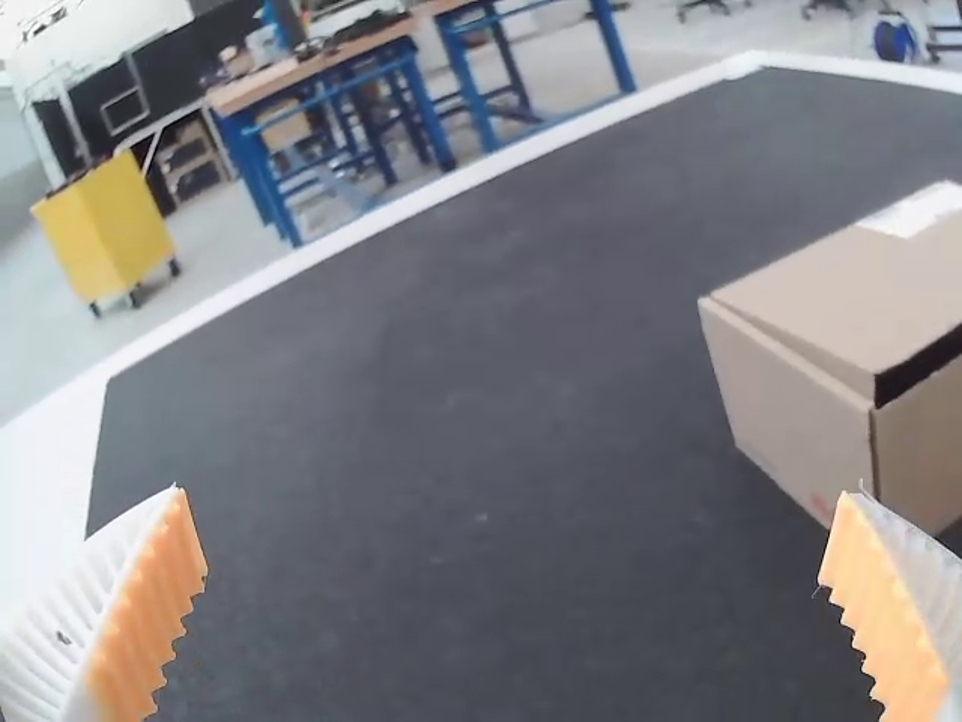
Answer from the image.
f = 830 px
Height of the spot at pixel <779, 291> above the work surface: 94 mm
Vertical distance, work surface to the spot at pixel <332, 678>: 0 mm
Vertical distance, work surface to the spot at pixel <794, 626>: 0 mm
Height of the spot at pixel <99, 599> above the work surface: 211 mm
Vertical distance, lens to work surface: 262 mm
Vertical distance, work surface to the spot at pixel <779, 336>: 90 mm
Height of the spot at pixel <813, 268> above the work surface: 94 mm
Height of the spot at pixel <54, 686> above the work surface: 213 mm
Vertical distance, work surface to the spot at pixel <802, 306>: 94 mm
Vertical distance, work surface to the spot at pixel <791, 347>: 87 mm
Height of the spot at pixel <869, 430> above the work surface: 78 mm
